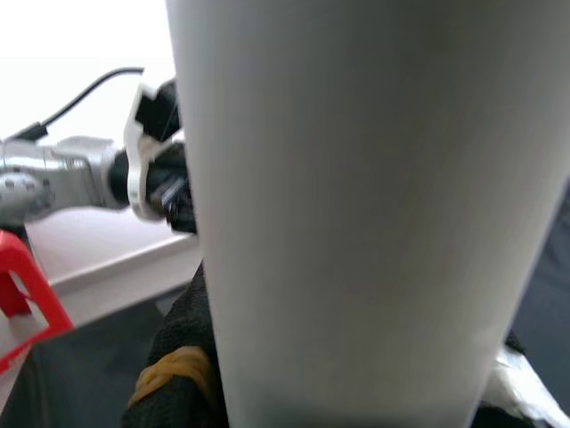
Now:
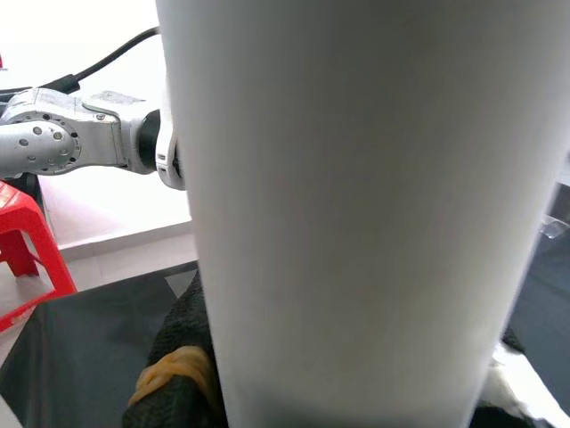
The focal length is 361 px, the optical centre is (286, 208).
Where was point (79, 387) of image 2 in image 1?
[82, 420]
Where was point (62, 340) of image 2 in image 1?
[61, 376]
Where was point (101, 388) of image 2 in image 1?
[103, 418]
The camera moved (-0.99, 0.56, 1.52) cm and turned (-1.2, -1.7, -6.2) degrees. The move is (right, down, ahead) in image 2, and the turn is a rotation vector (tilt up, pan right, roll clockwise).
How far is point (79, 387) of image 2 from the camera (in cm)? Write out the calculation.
Same point in image 1: (82, 420)
Lens distortion: small
Corrected for the turn = (82, 420) rotated by (1.2, 1.7, 6.2) degrees = (78, 385)
Parallax in y = 385 - 387 = -2 px, too small to triangulate
Depth by eye ≈ 25.5 cm
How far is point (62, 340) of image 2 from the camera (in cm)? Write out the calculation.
Same point in image 1: (61, 376)
Lens distortion: small
Corrected for the turn = (61, 376) rotated by (1.2, 1.7, 6.2) degrees = (62, 340)
Parallax in x = 62 - 62 = 0 px, too small to triangulate
Depth by eye ≈ 28.6 cm
